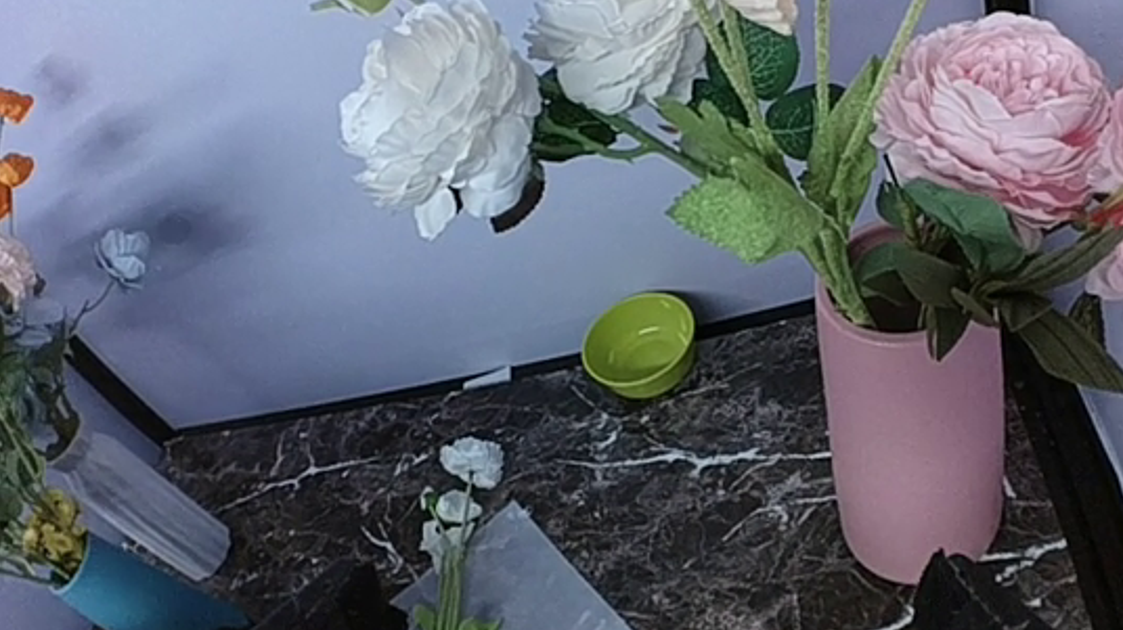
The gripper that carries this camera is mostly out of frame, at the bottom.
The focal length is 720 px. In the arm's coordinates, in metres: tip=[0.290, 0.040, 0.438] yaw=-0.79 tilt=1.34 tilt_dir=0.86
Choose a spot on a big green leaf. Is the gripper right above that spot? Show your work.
Big green leaf: pixel (776, 55)
Where the gripper would land: below the picture
Gap right in the picture: about 0.040 m
Gap up in the picture: about 0.201 m
Picture right, in the arm's axes = (cos(yaw), sin(yaw)) = (cos(-0.79), sin(-0.79)) = (0.704, -0.710)
Picture up, in the arm's axes = (-sin(yaw), cos(yaw)) = (0.710, 0.704)
Move = gap right * picture right + gap up * picture up = 0.040 * (0.704, -0.710) + 0.201 * (0.710, 0.704) = (0.171, 0.113) m
Target = tip + move = (0.290, 0.040) + (0.171, 0.113) = (0.461, 0.153) m
Length of the move = sqrt(0.171^2 + 0.113^2) = 0.205 m
Lined up (within 0.02 m)? 0.205 >= 0.02, so no
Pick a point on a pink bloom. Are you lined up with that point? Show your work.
Pink bloom: pixel (994, 107)
Where the gripper would land: below the picture
Gap right in the picture: about 0.089 m
Gap up in the picture: about 0.110 m
Picture right, in the arm's axes = (cos(yaw), sin(yaw)) = (cos(-0.79), sin(-0.79)) = (0.704, -0.710)
Picture up, in the arm's axes = (-sin(yaw), cos(yaw)) = (0.710, 0.704)
Move = gap right * picture right + gap up * picture up = 0.089 * (0.704, -0.710) + 0.110 * (0.710, 0.704) = (0.141, 0.014) m
Target = tip + move = (0.290, 0.040) + (0.141, 0.014) = (0.431, 0.054) m
Length of the move = sqrt(0.141^2 + 0.014^2) = 0.142 m
Lined up (within 0.02 m)? 0.142 >= 0.02, so no
